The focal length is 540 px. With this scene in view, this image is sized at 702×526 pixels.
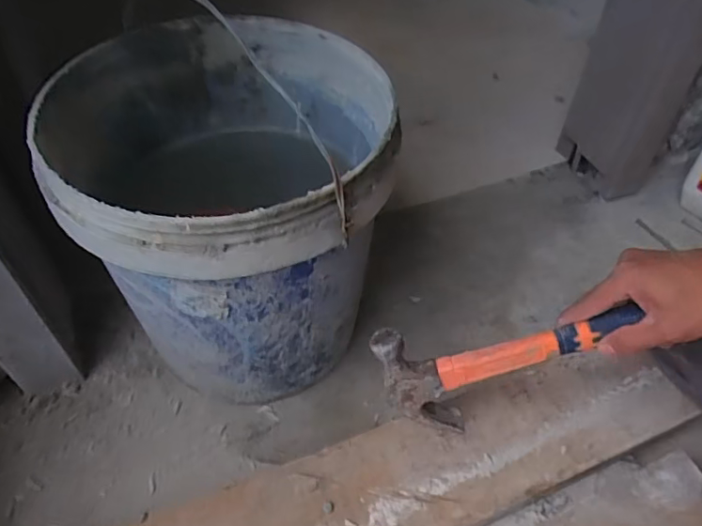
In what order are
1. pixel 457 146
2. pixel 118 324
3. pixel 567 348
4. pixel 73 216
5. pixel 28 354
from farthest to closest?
pixel 457 146
pixel 118 324
pixel 28 354
pixel 567 348
pixel 73 216

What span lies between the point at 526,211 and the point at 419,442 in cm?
47.4

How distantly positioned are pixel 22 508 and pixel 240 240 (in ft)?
1.27

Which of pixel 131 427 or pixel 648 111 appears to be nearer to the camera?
pixel 131 427

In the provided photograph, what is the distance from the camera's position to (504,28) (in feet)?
4.57

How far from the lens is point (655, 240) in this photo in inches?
31.75

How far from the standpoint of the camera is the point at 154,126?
22.66 inches

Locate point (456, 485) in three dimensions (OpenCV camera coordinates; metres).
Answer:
(0.100, 0.210, 0.504)

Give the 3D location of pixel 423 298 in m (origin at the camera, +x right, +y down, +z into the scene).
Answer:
(0.099, 0.048, 0.727)

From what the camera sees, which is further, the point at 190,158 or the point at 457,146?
the point at 457,146

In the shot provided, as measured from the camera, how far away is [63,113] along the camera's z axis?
491mm

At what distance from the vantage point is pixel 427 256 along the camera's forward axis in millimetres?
796

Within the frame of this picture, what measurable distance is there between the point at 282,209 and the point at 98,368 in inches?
15.67

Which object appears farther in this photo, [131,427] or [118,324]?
[118,324]

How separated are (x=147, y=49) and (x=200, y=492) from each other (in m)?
0.45

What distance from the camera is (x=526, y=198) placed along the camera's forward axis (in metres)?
0.88

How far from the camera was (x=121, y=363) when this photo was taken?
64.1cm

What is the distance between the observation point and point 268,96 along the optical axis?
0.60 meters

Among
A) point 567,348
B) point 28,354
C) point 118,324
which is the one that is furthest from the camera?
point 118,324

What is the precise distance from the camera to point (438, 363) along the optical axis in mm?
474

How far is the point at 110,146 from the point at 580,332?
48.5 cm

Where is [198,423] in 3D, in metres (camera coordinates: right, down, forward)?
(-0.169, 0.179, 0.601)

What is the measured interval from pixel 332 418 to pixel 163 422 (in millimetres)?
189
